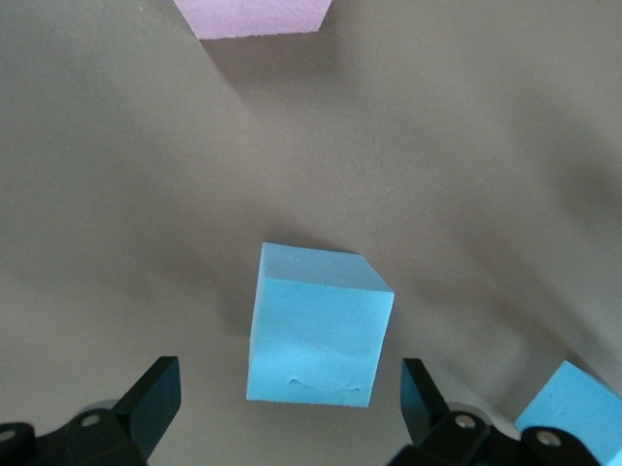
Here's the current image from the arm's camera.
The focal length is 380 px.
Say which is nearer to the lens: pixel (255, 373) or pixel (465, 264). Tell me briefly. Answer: Looking at pixel (255, 373) and pixel (465, 264), the camera sits closer to pixel (255, 373).
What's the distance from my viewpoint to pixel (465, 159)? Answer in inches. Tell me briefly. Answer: The distance between the lens and pixel (465, 159) is 8.5 inches.
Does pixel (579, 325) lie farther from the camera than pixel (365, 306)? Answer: yes
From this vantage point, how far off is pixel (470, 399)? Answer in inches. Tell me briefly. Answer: From the lens, pixel (470, 399) is about 10.3 inches away.
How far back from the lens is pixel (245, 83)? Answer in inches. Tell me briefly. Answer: In camera coordinates, pixel (245, 83) has a depth of 7.5 inches.
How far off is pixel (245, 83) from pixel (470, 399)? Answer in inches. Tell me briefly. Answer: The distance from pixel (470, 399) to pixel (245, 83) is 9.8 inches.
